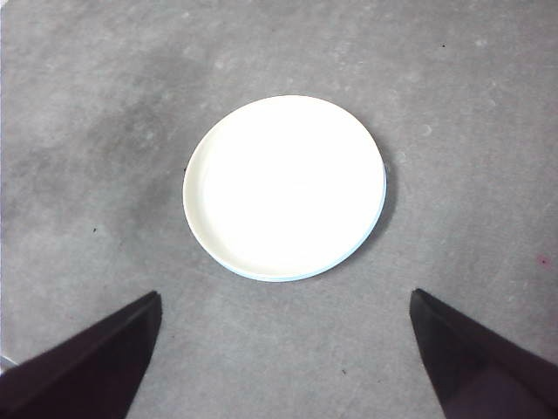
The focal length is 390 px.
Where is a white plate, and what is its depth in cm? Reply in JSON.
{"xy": [285, 187], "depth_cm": 41.7}
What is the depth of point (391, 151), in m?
0.417
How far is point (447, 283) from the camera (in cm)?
34.2
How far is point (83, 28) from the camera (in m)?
0.639
